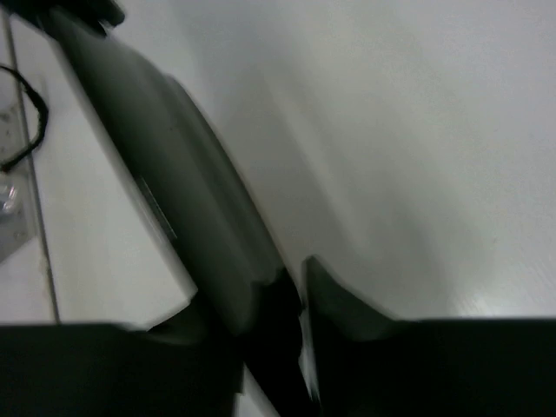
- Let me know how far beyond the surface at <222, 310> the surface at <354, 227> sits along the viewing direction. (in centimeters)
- 15.4 cm.
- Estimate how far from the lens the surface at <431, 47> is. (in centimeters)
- 23.8 cm.
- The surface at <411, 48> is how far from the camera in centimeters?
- 24.4 cm.
